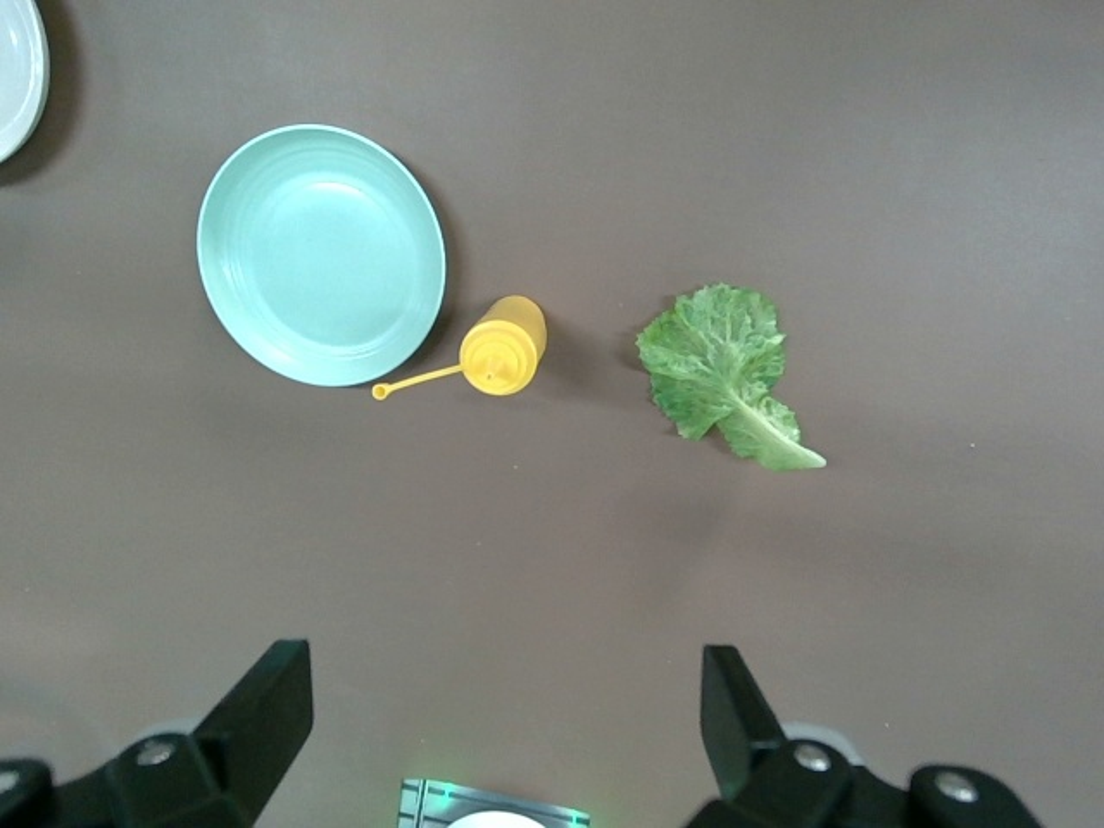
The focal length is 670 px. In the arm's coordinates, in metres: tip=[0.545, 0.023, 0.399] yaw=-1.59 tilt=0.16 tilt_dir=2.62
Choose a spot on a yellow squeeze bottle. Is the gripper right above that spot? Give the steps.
Yellow squeeze bottle: pixel (502, 345)
Going straight down, the gripper lands at: (575, 366)
Gap right in the image ~ -0.038 m
Gap up in the image ~ 0.039 m
Image right, in the arm's axes = (cos(yaw), sin(yaw)) = (cos(-1.59), sin(-1.59)) = (-0.019, -1.000)
Image up, in the arm's axes = (-sin(yaw), cos(yaw)) = (1.000, -0.019)
Move = gap right * image right + gap up * image up = -0.038 * (-0.019, -1.000) + 0.039 * (1.000, -0.019) = (0.040, 0.037) m
Goal = tip + move = (0.545, 0.023) + (0.040, 0.037) = (0.585, 0.060) m
Length of the move = sqrt(0.040**2 + 0.037**2) = 0.054 m
Lined up (within 0.02 m)? 0.054 >= 0.02, so no
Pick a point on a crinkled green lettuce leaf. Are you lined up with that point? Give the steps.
Crinkled green lettuce leaf: pixel (716, 370)
Going straight down, the gripper lands at: (575, 366)
Gap right in the image ~ 0.112 m
Gap up in the image ~ 0.001 m
Image right, in the arm's axes = (cos(yaw), sin(yaw)) = (cos(-1.59), sin(-1.59)) = (-0.019, -1.000)
Image up, in the arm's axes = (-sin(yaw), cos(yaw)) = (1.000, -0.019)
Move = gap right * image right + gap up * image up = 0.112 * (-0.019, -1.000) + 0.001 * (1.000, -0.019) = (-0.001, -0.112) m
Goal = tip + move = (0.545, 0.023) + (-0.001, -0.112) = (0.544, -0.089) m
Length of the move = sqrt((-0.001)**2 + (-0.112)**2) = 0.112 m
Lined up (within 0.02 m)? 0.112 >= 0.02, so no
